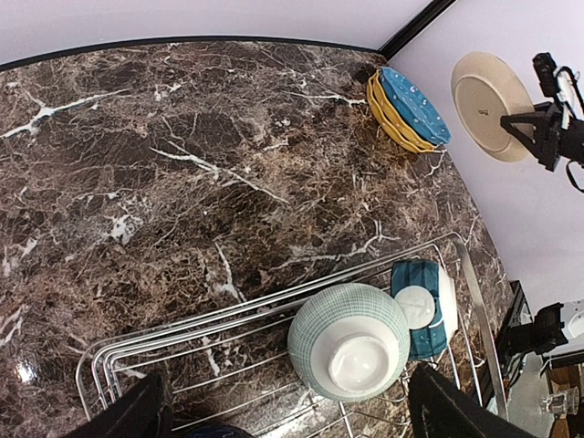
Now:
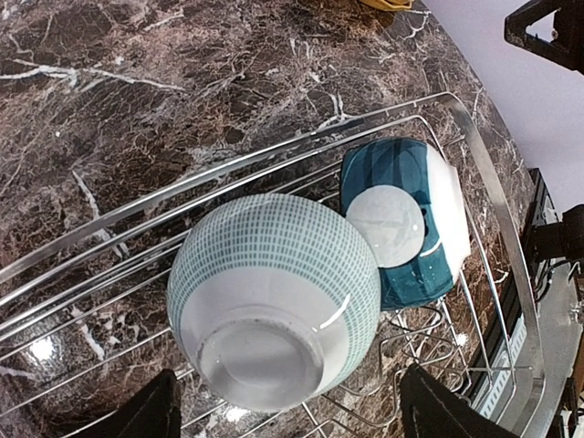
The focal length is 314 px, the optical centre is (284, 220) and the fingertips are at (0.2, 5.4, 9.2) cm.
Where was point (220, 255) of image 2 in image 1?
[344, 310]
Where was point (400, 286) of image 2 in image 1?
[418, 341]
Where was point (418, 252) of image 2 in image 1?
[430, 322]
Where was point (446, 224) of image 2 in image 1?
[446, 310]
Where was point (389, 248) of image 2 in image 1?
[415, 318]
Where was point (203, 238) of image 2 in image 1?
[332, 301]
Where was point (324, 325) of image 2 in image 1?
[392, 346]
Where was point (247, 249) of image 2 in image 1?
[359, 308]
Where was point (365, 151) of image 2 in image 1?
[405, 265]
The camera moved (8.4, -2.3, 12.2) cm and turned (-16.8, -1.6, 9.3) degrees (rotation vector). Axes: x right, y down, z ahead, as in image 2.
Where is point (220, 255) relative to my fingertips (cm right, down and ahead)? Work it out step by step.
In image 1: (344, 310)
Lens distortion: small
With the camera's turn undone = (344, 310) rotated by (16.8, 1.6, -9.3) degrees = (357, 205)
Disparity in x = 357 - 220 = 137 px
Pixels from centre = 357 - 284 = 73 px
Depth = (focal length * move right - pixels from centre * move ahead) / disparity = (314 * 8.4 - 73 * 12.2) / 137 = (2637.6 - 890.6) / 137 = 1747 / 137 = 12.8 cm
Right of the camera = (x - centre x) * depth / focal length = (220 - 284) * 12.8 / 314 = -2.6 cm
Down from the camera = (y - centre y) * depth / focal length = (255 - 220) * 12.8 / 314 = 1.4 cm
Offset = (right, down, depth) - fingertips = (-2.6, 1.4, 12.8) - (0.2, 5.4, 9.2) = (-2.8, -4.0, 3.6) cm
Between the fingers? no
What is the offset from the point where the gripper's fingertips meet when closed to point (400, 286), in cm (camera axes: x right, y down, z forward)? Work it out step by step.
In image 1: (418, 341)
Lens distortion: too large to triangulate
Depth by eye: about 15.6 cm
Right of the camera: about 6.1 cm
Down from the camera: about 3.5 cm
Offset = (right, down, depth) - fingertips = (6.1, 3.5, 15.6) - (0.2, 5.4, 9.2) = (5.9, -1.9, 6.4) cm
Between the fingers? no
